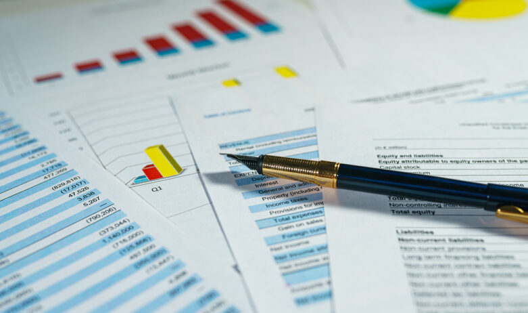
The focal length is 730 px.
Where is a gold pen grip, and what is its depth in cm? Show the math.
Location: (301, 170)
Edge pixels: (262, 164), (337, 175)
Size in pixels = √((337 - 262)² + (175 - 164)²) = 76 px
Physical size ≈ 3.0 cm
Distance from the camera = focal length · physical size / size in pixels = 730 · 3.0 / 76 = 28.8 cm
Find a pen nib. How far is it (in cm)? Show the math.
Location: (245, 160)
Edge pixels: (220, 153), (258, 165)
Size in pixels = √((258 - 220)² + (165 - 153)²) = 40 px
Physical size ≈ 1.6 cm
Distance from the camera = focal length · physical size / size in pixels = 730 · 1.6 / 40 = 29.2 cm
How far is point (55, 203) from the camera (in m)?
0.30
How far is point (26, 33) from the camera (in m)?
0.43
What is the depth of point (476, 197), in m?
0.28
